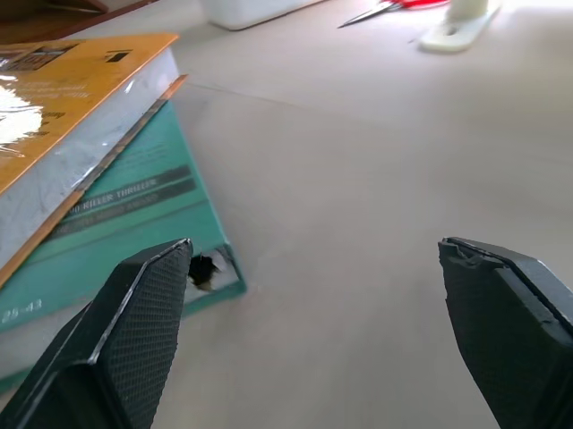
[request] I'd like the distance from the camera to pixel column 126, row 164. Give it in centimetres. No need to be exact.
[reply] 20 cm
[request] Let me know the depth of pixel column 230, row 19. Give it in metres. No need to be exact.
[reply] 0.40 m
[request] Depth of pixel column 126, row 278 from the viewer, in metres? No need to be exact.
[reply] 0.07 m
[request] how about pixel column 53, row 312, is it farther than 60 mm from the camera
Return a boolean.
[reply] True
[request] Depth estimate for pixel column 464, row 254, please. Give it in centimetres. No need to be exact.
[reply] 9 cm
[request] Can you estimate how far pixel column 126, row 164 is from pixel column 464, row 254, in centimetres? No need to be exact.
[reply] 18 cm
